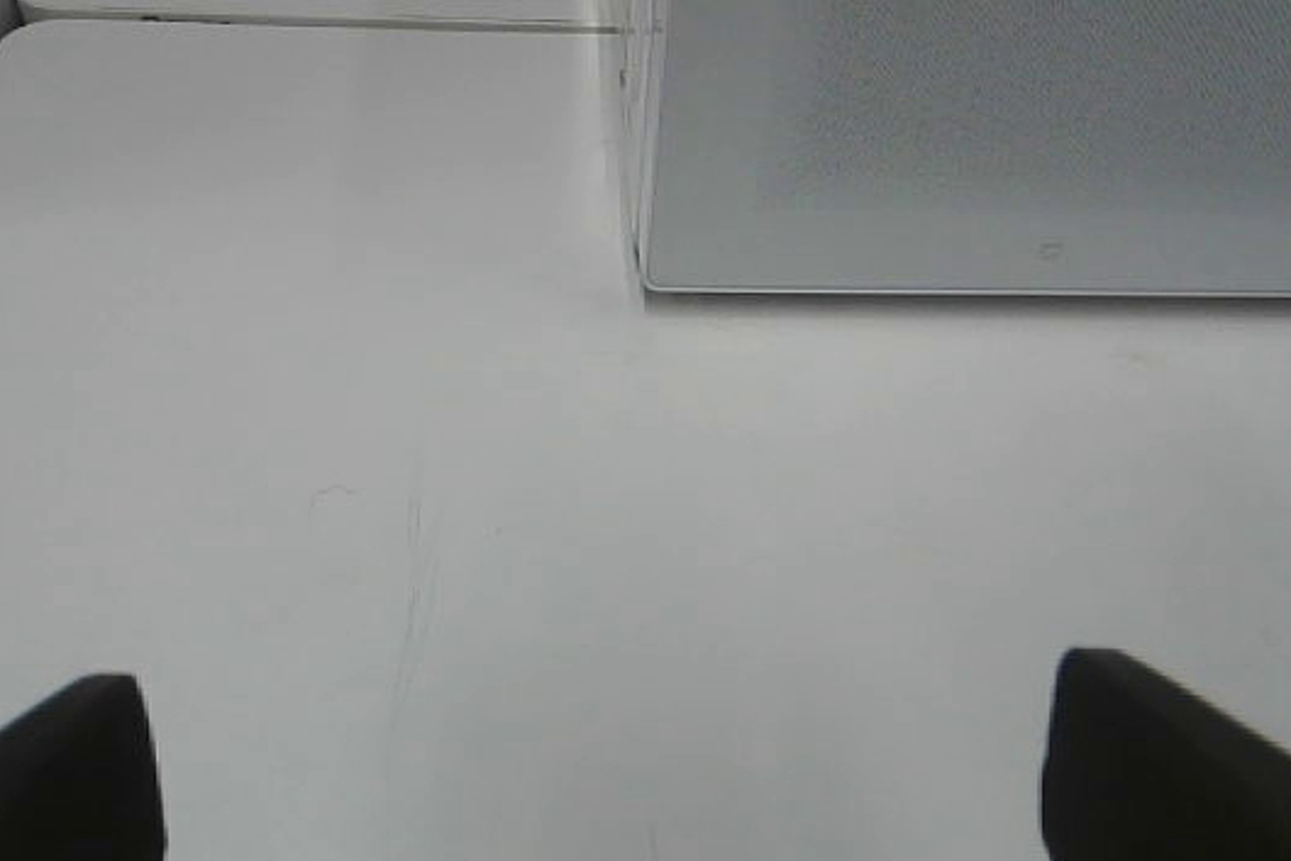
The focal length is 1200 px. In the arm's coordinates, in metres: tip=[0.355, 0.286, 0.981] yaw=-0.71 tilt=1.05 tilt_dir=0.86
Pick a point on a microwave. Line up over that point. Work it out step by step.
Microwave: at (1014, 118)
Spot straight below the gripper: below the image
Error right in the image ~ 0.154 m
Error up in the image ~ 0.335 m
Image right, in the arm's axes = (cos(yaw), sin(yaw)) = (cos(-0.71), sin(-0.71)) = (0.758, -0.652)
Image up, in the arm's axes = (-sin(yaw), cos(yaw)) = (0.652, 0.758)
Move = error right * image right + error up * image up = 0.154 * (0.758, -0.652) + 0.335 * (0.652, 0.758) = (0.335, 0.154) m
Goal = tip + move = (0.355, 0.286) + (0.335, 0.154) = (0.690, 0.440) m
Length of the move = sqrt(0.335**2 + 0.154**2) = 0.369 m
Lined up before the move (within 0.02 m)? 0.369 >= 0.02, so no
